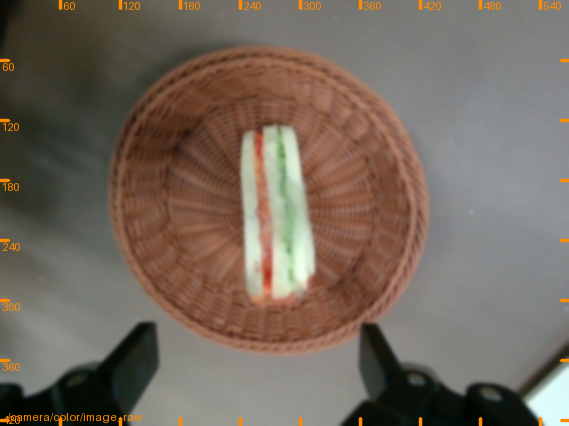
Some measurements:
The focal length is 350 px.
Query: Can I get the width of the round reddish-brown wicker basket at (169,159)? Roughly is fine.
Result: 29 cm
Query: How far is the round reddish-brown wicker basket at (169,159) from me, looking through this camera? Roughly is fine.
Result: 35 cm
